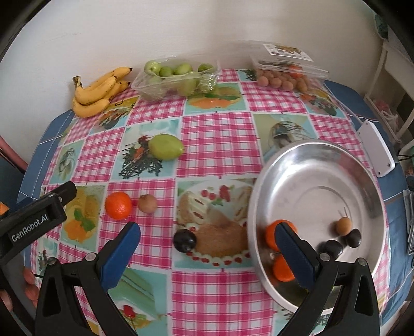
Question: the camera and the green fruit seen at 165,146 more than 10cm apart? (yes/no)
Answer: yes

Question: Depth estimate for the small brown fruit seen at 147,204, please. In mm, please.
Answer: 188mm or so.

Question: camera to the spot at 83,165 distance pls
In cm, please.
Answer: It's 26.4cm away.

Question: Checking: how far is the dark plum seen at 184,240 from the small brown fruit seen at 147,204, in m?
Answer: Estimated: 0.066m.

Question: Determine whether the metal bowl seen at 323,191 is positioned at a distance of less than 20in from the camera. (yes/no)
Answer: yes

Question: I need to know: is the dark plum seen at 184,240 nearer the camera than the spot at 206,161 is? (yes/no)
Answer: yes

